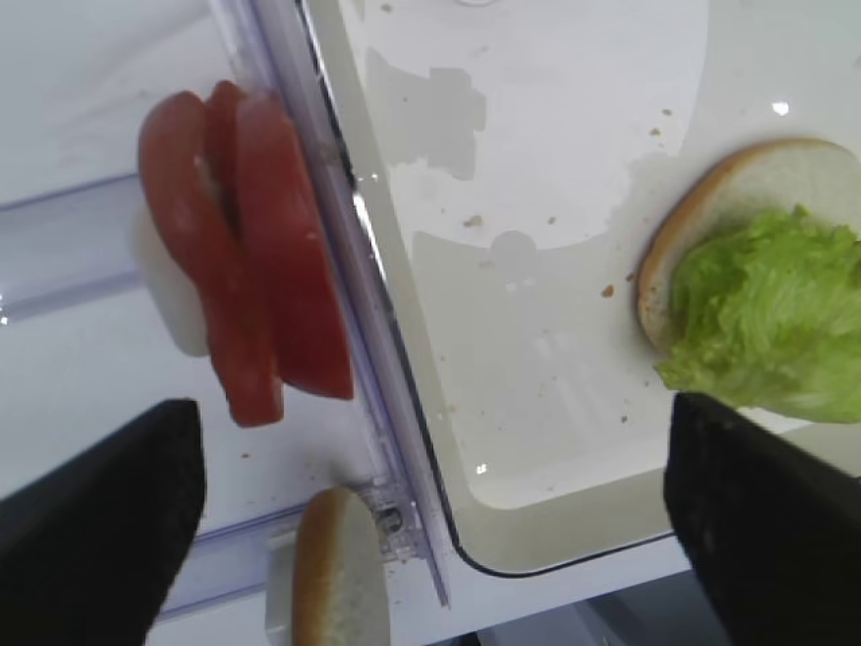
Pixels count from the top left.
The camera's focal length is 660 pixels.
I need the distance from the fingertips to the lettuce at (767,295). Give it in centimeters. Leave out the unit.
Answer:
13.7
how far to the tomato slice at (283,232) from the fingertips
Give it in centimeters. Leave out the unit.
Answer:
5.5
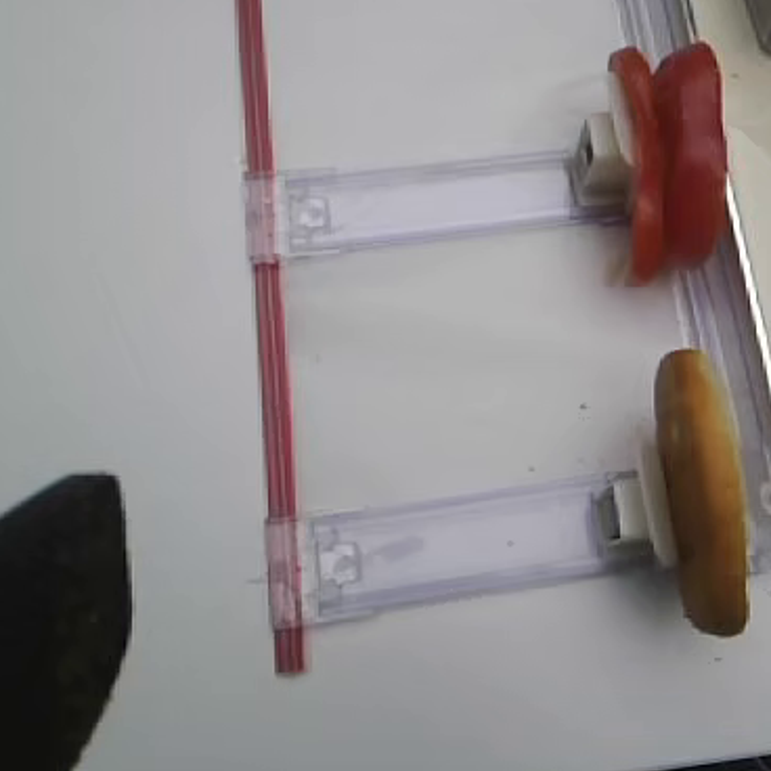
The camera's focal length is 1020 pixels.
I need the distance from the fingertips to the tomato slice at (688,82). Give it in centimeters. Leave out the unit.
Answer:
27.6
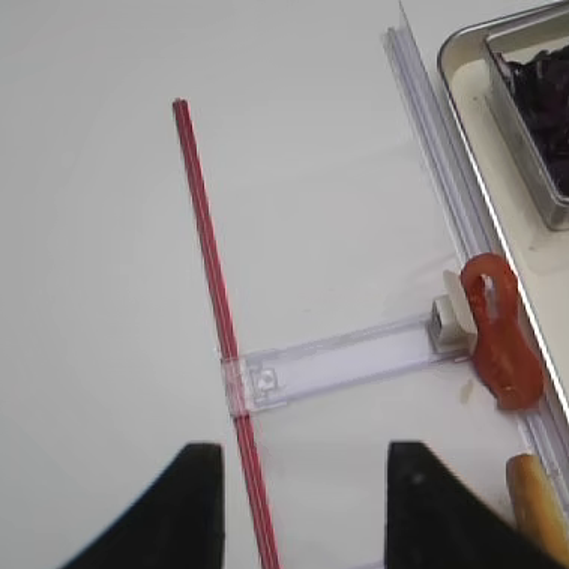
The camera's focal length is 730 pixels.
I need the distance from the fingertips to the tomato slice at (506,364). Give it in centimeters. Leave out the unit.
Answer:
32.6
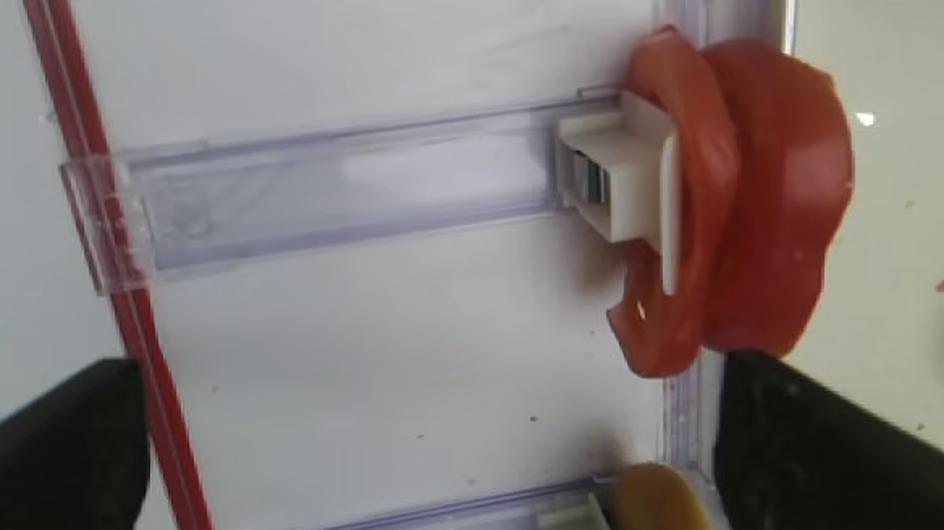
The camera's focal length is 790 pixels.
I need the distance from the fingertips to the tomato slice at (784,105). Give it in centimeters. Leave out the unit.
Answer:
11.0
